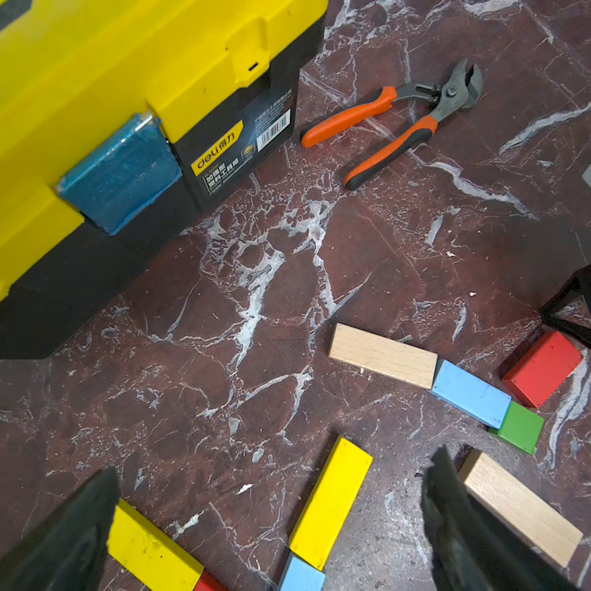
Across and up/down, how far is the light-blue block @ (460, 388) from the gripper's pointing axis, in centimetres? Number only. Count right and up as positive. 16.4, -10.7
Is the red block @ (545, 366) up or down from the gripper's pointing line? down
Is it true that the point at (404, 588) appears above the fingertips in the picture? no
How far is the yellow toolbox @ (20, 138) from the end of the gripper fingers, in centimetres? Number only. 17.6
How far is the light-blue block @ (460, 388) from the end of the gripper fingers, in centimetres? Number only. 25.0
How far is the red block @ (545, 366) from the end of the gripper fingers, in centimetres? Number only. 30.3
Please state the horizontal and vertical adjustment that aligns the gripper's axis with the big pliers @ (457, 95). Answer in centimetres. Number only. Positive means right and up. 19.6, 10.5
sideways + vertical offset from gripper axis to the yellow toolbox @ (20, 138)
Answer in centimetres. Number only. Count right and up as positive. -11.6, 7.9
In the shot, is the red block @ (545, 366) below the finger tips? no
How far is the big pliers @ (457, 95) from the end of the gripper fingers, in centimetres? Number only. 39.7
